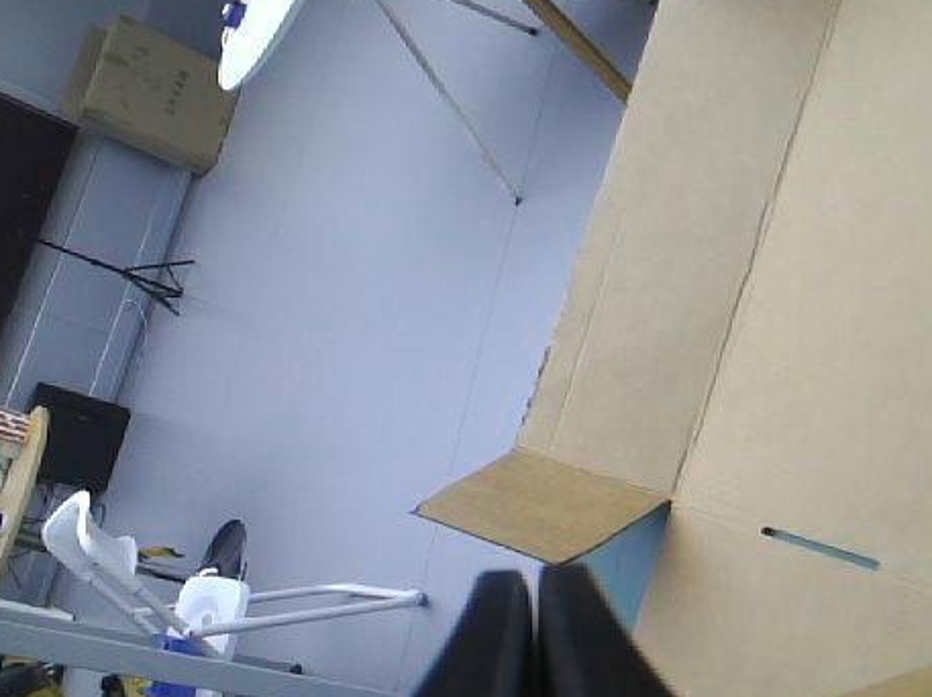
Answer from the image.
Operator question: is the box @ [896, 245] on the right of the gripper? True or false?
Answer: True.
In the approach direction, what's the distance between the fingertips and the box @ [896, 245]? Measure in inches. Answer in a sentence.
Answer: To be level with the box @ [896, 245], the gripper must still advance 12.3 inches.
